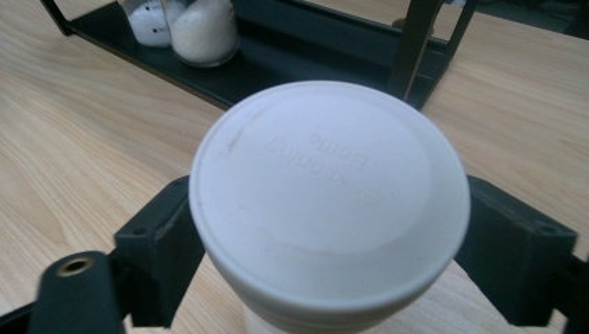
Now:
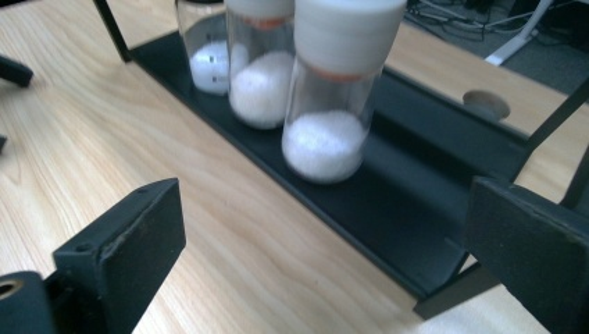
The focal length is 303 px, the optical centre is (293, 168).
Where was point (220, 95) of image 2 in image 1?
[163, 46]
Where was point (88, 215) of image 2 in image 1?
[46, 161]
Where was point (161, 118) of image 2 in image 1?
[110, 76]
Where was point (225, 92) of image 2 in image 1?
[168, 42]
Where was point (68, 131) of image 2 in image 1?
[16, 98]
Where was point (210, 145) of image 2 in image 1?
[160, 91]
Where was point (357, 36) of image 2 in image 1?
out of view
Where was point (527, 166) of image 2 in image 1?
[449, 68]
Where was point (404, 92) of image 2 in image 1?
[338, 25]
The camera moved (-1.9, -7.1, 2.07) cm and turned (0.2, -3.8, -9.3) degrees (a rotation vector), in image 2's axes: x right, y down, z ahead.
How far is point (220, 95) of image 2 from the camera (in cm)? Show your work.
Match in image 1: (163, 46)
Lens distortion: small
With the camera's turn undone = (163, 46) rotated by (-0.2, 3.8, 9.3) degrees = (207, 33)
Shift in y = 33 − 95 = -62 px
Pixels from centre = 33 − 168 = -135 px
Depth = (focal length × move down − pixels from centre × move ahead) ÷ shift = (303 × (-7.1) − (-135) × 2.07) ÷ (-62) = (-2151.3 − (-279.45)) ÷ (-62) = -1871.85 ÷ (-62) = 30.2 cm
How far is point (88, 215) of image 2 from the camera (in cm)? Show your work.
Match in image 1: (46, 161)
Lens distortion: small
With the camera's turn undone = (46, 161) rotated by (-0.2, 3.8, 9.3) degrees = (82, 126)
Shift in y = 126 − 215 = -89 px
Pixels from centre = 126 − 168 = -42 px
Depth = (focal length × move down − pixels from centre × move ahead) ÷ shift = (303 × (-7.1) − (-42) × 2.07) ÷ (-89) = (-2151.3 − (-86.94)) ÷ (-89) = -2064.36 ÷ (-89) = 23.2 cm
